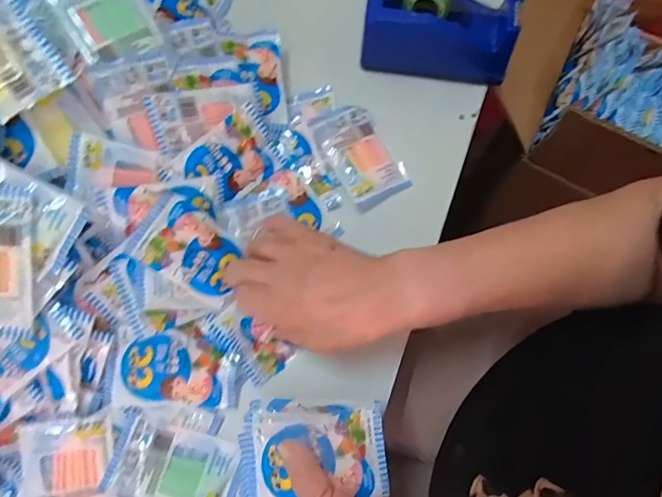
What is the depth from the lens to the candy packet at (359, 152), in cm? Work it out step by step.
Edge pixels: (328, 111), (386, 198)
Real size parallel to the image plane ≈ 10.3 cm
Size in the image = √((386 - 328)² + (198 - 111)²) = 105 px
Focal length ≈ 460 px
Distance from the camera = focal length · real size / size in the image = 460 · 10.3 / 105 = 45.1 cm
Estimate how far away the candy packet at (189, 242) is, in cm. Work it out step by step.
Edge pixels: (130, 236), (230, 295)
Real size parallel to the image plane ≈ 9.9 cm
Size in the image = √((230 - 130)² + (295 - 236)²) = 116 px
Distance from the camera = focal length · real size / size in the image = 460 · 9.9 / 116 = 39.3 cm
